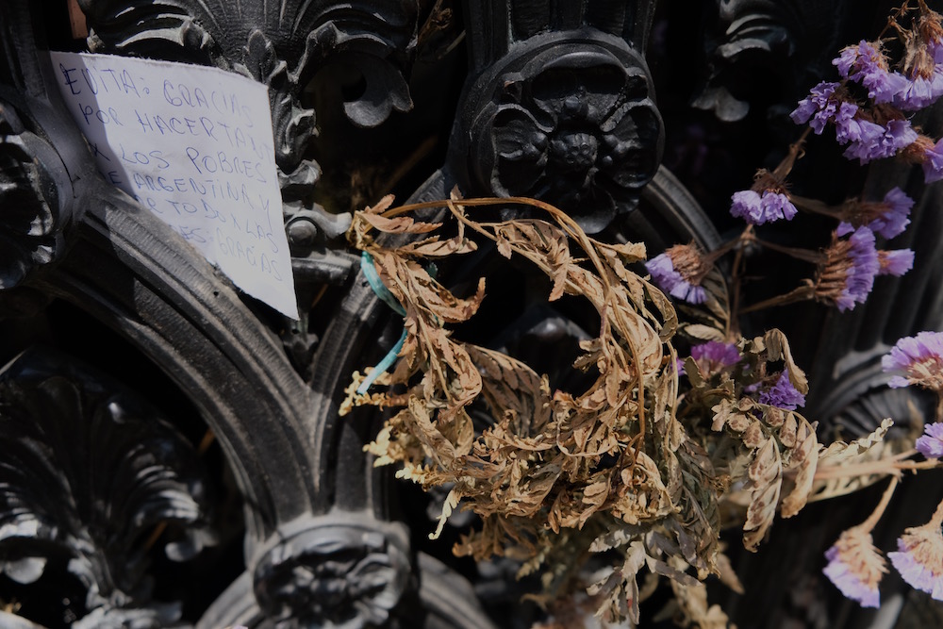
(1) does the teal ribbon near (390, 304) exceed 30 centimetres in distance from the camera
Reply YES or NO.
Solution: YES
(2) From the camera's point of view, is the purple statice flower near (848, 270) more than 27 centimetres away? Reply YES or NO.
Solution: YES
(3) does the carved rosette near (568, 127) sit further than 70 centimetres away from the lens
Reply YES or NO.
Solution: NO
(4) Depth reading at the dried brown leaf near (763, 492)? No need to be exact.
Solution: 44 centimetres
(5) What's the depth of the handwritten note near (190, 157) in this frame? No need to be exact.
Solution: 48 centimetres
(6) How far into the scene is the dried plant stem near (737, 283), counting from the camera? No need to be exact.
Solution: 52 centimetres
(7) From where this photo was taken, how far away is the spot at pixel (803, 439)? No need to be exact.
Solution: 45 centimetres
